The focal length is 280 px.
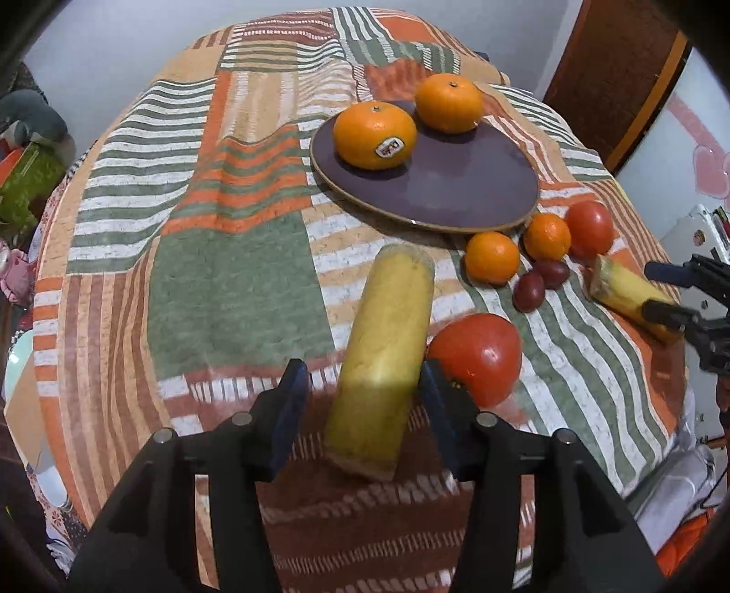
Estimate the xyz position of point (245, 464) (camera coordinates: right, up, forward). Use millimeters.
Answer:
(-33, -46, 60)

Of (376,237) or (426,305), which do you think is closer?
(426,305)

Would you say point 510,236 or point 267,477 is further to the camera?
point 510,236

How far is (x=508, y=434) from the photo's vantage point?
0.222 feet

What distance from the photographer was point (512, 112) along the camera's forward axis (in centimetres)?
27.8

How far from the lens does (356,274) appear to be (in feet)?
0.53

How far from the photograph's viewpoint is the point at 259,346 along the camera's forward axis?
0.14m

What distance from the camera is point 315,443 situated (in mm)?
115

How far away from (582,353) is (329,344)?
6.00 inches

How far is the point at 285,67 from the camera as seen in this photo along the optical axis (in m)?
0.31

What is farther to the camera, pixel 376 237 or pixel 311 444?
pixel 376 237

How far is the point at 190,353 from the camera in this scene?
0.12 m

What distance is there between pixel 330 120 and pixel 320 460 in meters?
0.26

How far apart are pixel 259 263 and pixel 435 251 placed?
0.358 ft

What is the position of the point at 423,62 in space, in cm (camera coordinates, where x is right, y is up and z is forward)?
(9.1, 37.1, 32.8)

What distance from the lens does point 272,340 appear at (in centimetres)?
14.0

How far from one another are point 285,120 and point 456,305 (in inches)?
9.09
